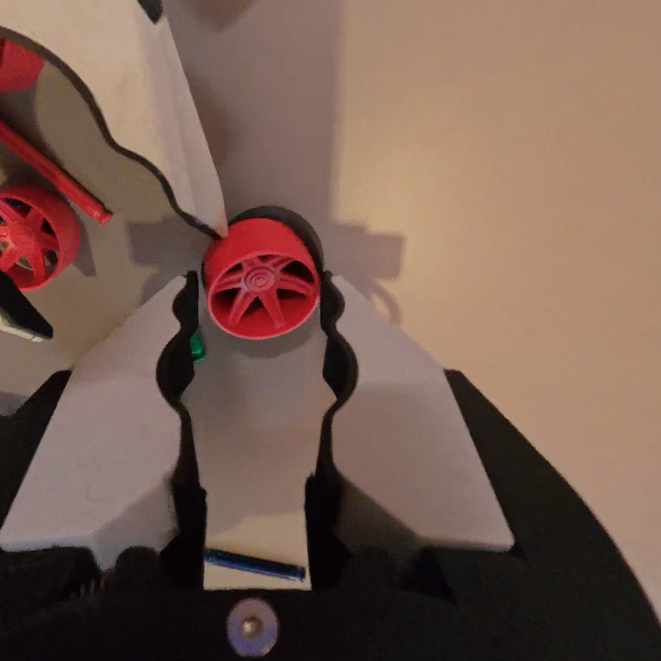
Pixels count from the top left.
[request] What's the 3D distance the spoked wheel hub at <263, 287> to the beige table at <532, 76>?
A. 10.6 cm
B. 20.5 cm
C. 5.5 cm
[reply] A. 10.6 cm
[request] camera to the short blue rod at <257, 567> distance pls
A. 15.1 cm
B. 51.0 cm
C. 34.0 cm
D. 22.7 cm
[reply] D. 22.7 cm
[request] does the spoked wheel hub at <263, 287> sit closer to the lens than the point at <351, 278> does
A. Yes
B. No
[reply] A. Yes
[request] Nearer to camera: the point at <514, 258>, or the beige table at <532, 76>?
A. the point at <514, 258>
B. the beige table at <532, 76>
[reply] B. the beige table at <532, 76>
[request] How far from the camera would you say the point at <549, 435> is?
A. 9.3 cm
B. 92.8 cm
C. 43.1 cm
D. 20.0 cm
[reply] D. 20.0 cm
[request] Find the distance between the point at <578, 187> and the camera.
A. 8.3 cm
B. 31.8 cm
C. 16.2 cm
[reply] C. 16.2 cm
